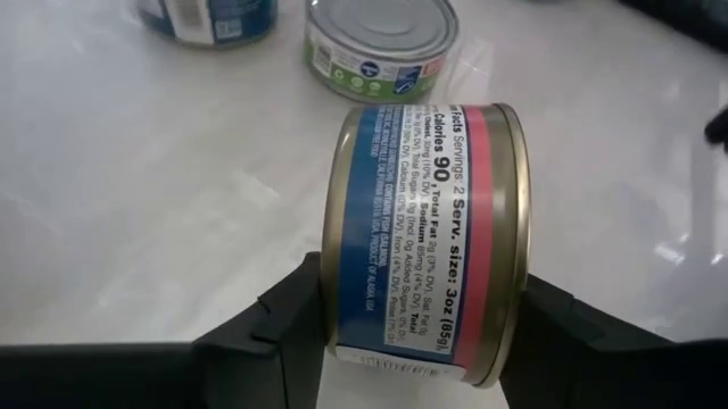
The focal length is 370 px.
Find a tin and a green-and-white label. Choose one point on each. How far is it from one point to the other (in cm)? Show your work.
Tin: pixel (206, 23), depth ≈ 19.3 cm
Green-and-white label: pixel (378, 78), depth ≈ 19.6 cm
Gap in the image plane ≈ 9.5 cm
Depth gap = 19.6 − 19.3 = 0.3 cm
Straight-line distance = √(gap in the image plane² + depth gap²) = √(9.5² + 0.3²) = 9.5 cm
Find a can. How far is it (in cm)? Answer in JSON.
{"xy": [428, 220], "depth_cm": 7.9}
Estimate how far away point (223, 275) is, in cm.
14.6
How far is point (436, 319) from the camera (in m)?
0.08
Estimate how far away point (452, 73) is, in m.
0.24
